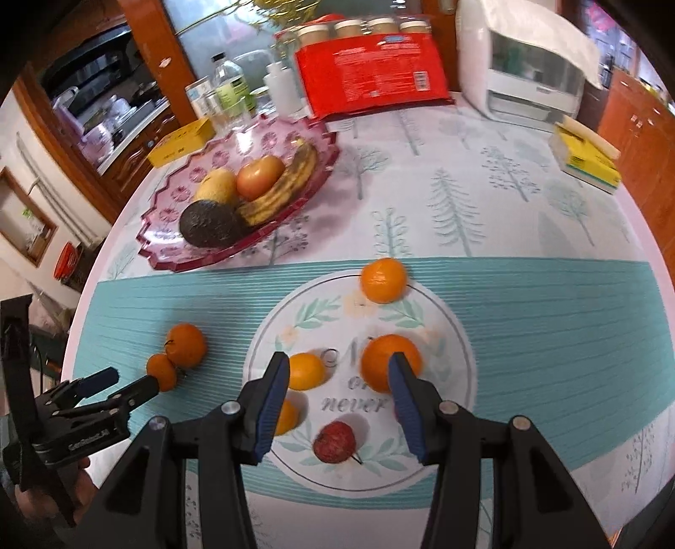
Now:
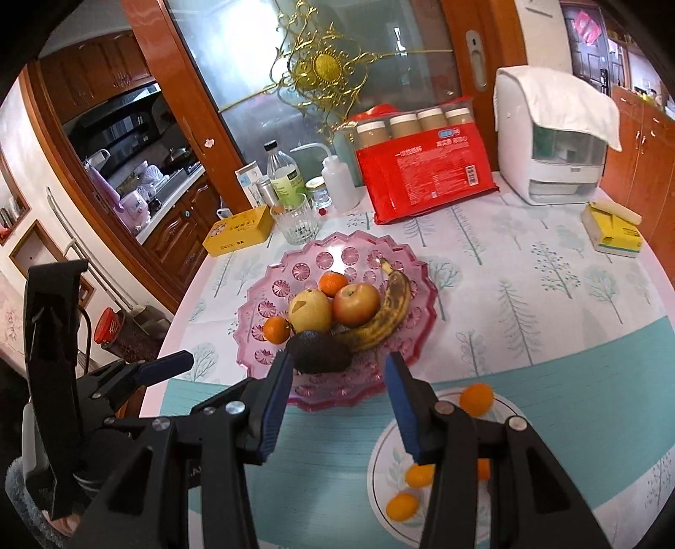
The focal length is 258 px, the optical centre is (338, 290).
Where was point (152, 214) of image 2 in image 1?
[115, 146]
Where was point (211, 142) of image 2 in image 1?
[166, 61]
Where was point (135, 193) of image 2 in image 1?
[100, 126]
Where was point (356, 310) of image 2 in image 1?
[256, 180]
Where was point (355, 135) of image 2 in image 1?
[295, 38]
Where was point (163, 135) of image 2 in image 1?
[134, 72]
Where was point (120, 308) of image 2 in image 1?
[80, 242]
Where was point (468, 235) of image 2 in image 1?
[408, 131]
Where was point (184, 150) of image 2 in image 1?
[153, 84]
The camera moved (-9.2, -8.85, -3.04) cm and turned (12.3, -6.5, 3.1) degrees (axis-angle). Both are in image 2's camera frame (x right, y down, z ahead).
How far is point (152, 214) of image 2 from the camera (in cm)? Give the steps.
Match in image 1: (115, 146)
Lens distortion: too large to triangulate
Estimated depth ≈ 115.8 cm
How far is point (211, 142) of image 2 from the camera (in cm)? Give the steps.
Match in image 1: (166, 61)
Lens distortion: too large to triangulate
Estimated depth ≈ 55.6 cm
